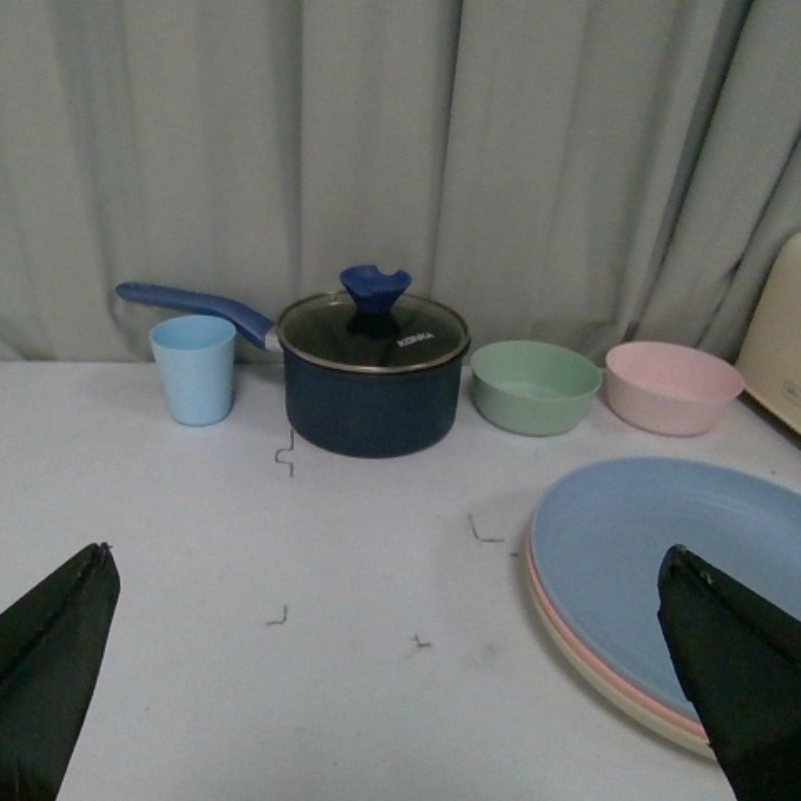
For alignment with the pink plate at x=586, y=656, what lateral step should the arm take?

right: 14.0 centimeters

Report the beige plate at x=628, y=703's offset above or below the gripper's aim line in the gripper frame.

down: 23.1 centimeters

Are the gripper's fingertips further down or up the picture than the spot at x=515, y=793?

up

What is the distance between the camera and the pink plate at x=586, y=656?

36.1 centimeters

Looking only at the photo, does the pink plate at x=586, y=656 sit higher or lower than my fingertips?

lower

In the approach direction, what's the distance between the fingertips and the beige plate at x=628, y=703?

14.1 centimeters

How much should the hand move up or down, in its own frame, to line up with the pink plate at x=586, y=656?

down: 22.7 centimeters

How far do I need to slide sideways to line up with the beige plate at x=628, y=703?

right: 15.3 centimeters

